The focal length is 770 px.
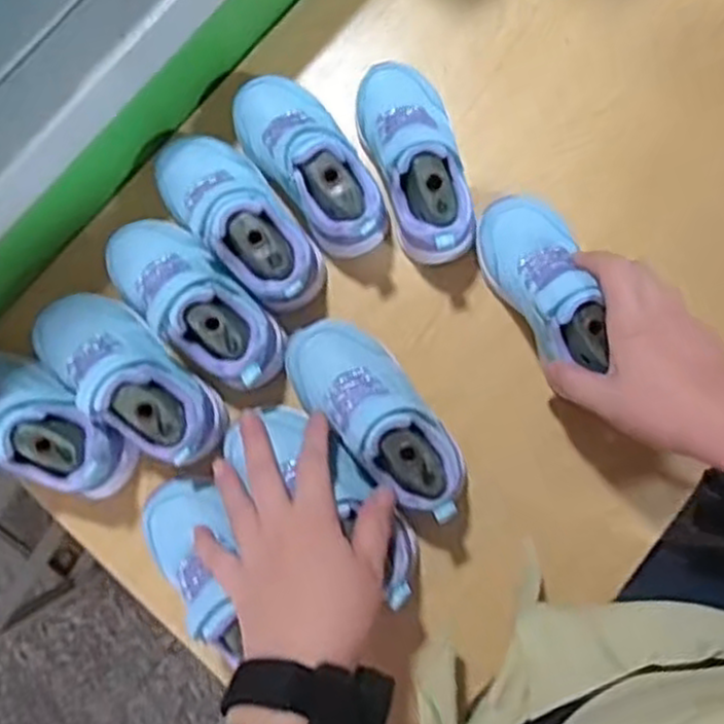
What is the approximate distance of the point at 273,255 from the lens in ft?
1.691

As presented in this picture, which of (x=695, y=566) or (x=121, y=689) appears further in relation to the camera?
(x=121, y=689)

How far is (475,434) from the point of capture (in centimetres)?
59.6

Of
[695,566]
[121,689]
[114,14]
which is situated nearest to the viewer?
[114,14]

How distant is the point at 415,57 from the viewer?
59.5 cm

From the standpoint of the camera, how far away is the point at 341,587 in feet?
1.482

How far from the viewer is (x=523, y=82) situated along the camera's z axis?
23.37 inches

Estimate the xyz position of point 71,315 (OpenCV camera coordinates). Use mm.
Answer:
(-207, -36, 557)

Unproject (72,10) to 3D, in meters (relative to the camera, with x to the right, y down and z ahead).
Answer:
(-0.191, -0.231, 0.477)

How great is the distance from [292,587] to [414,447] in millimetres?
116

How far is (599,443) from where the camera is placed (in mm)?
581

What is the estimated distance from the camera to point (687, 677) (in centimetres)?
37.6

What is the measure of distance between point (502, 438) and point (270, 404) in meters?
0.174

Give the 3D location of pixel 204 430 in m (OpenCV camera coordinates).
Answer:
(-0.107, 0.043, 0.543)

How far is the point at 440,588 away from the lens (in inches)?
22.86

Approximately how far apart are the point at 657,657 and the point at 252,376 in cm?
28.2

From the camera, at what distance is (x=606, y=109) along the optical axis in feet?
2.007

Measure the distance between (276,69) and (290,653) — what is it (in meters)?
0.422

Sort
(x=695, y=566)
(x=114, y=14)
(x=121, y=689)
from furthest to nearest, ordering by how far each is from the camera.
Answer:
(x=121, y=689) > (x=695, y=566) > (x=114, y=14)

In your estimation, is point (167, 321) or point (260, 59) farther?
point (260, 59)

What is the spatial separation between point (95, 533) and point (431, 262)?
31.3 centimetres

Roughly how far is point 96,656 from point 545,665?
1117 mm

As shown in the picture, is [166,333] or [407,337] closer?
[166,333]
